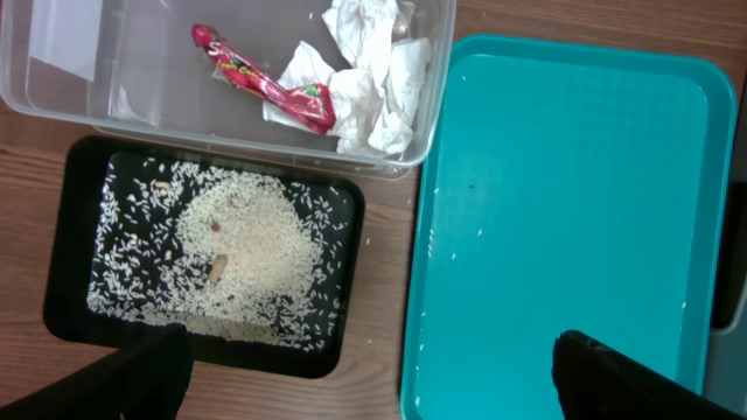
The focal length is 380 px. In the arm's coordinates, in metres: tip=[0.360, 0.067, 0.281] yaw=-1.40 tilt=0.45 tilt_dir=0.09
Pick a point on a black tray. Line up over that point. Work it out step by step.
Black tray: at (74, 322)
Spot straight below the gripper: (363, 242)
Gap right in the image ~ -0.285 m
Gap up in the image ~ -0.081 m
Image right, in the arm's axes = (cos(yaw), sin(yaw)) = (cos(-1.40), sin(-1.40)) = (0.170, -0.985)
Image up, in the arm's axes = (-sin(yaw), cos(yaw)) = (0.985, 0.170)
Move = gap right * image right + gap up * image up = -0.285 * (0.170, -0.985) + (-0.081) * (0.985, 0.170) = (-0.128, 0.267) m
New position = tip + move = (0.360, 0.067) + (-0.128, 0.267) = (0.232, 0.334) m
Distance to move = sqrt((-0.128)**2 + 0.267**2) = 0.296 m
Already lined up (within 0.02 m)? 0.296 >= 0.02, so no
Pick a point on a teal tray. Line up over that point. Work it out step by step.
Teal tray: at (577, 165)
Spot straight below the gripper: (363, 242)
Gap right in the image ~ 0.218 m
Gap up in the image ~ 0.080 m
Image right, in the arm's axes = (cos(yaw), sin(yaw)) = (cos(-1.40), sin(-1.40)) = (0.170, -0.985)
Image up, in the arm's axes = (-sin(yaw), cos(yaw)) = (0.985, 0.170)
Move = gap right * image right + gap up * image up = 0.218 * (0.170, -0.985) + 0.080 * (0.985, 0.170) = (0.116, -0.201) m
New position = tip + move = (0.360, 0.067) + (0.116, -0.201) = (0.476, -0.134) m
Distance to move = sqrt(0.116**2 + (-0.201)**2) = 0.232 m
Already lined up (within 0.02 m)? 0.232 >= 0.02, so no
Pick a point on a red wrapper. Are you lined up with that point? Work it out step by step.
Red wrapper: at (305, 103)
Spot straight below the gripper: (363, 242)
Gap right in the image ~ -0.054 m
Gap up in the image ~ 0.129 m
Image right, in the arm's axes = (cos(yaw), sin(yaw)) = (cos(-1.40), sin(-1.40)) = (0.170, -0.985)
Image up, in the arm's axes = (-sin(yaw), cos(yaw)) = (0.985, 0.170)
Move = gap right * image right + gap up * image up = -0.054 * (0.170, -0.985) + 0.129 * (0.985, 0.170) = (0.118, 0.075) m
New position = tip + move = (0.360, 0.067) + (0.118, 0.075) = (0.478, 0.142) m
Distance to move = sqrt(0.118**2 + 0.075**2) = 0.140 m
Lined up (within 0.02 m)? 0.140 >= 0.02, so no
